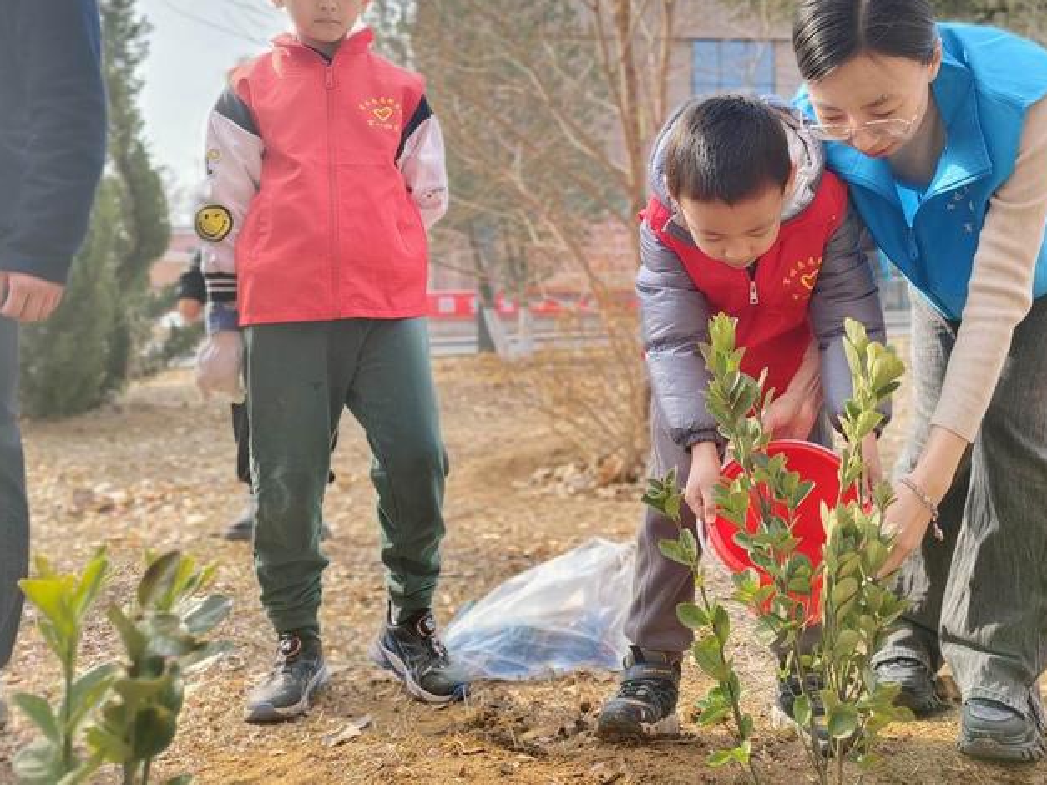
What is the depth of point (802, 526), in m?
1.71
